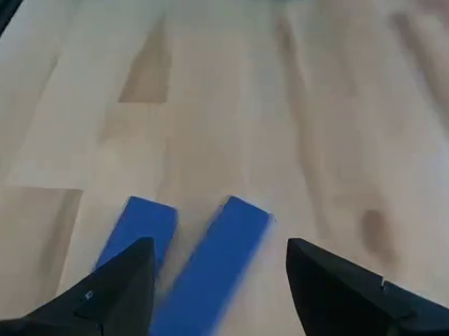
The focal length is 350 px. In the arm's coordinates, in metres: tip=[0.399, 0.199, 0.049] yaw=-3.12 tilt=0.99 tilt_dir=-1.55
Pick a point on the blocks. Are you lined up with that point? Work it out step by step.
Blocks: pixel (195, 266)
Spot straight below the gripper: (222, 296)
Error right in the image ≈ -0.011 m
Error up in the image ≈ 0.012 m
Image right, in the arm's axes = (cos(yaw), sin(yaw)) = (cos(-3.12), sin(-3.12)) = (-1.000, -0.022)
Image up, in the arm's axes = (-sin(yaw), cos(yaw)) = (0.022, -1.000)
Move = error right * image right + error up * image up = -0.011 * (-1.000, -0.022) + 0.012 * (0.022, -1.000) = (0.011, -0.012) m
New position = tip + move = (0.399, 0.199) + (0.011, -0.012) = (0.410, 0.187) m
Length of the move = sqrt(0.011^2 + (-0.012)^2) = 0.016 m
Lined up (within 0.02 m)? 0.016 < 0.02, so yes
